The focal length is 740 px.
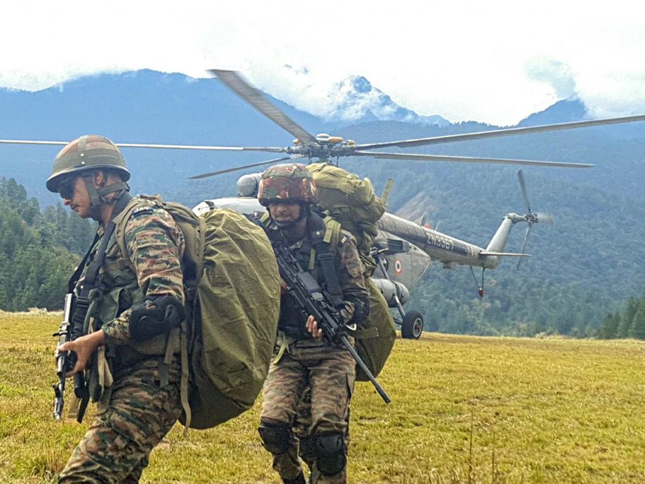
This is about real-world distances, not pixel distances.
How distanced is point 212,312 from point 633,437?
6.47m

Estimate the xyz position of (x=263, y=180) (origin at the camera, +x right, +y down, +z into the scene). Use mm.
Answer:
(-480, -501, 6019)

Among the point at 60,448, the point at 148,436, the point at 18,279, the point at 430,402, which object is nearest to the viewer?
the point at 148,436

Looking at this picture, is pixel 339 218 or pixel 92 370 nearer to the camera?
pixel 92 370

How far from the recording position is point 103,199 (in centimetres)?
419

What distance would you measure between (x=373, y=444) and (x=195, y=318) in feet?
13.9

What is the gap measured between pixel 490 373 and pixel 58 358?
11357 mm

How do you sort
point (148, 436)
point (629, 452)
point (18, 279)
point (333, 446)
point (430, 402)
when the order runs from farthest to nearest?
point (18, 279) → point (430, 402) → point (629, 452) → point (333, 446) → point (148, 436)

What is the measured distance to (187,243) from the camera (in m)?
4.09

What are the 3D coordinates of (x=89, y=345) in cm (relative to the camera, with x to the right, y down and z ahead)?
(-115, 51, 360)

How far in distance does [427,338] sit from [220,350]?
66.7 ft

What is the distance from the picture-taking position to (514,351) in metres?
20.1

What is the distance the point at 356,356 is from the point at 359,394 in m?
5.08

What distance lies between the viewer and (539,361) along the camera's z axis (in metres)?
17.3

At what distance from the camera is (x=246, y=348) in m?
4.02

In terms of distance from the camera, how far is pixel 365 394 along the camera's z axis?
1073 centimetres

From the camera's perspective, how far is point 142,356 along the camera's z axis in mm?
3814

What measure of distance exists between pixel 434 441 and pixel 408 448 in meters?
0.52

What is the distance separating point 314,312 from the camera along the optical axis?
561 centimetres

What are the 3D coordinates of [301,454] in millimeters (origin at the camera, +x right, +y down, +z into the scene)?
(-154, 1536, 5358)

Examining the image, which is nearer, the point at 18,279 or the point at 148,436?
the point at 148,436

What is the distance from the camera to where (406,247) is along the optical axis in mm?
18631
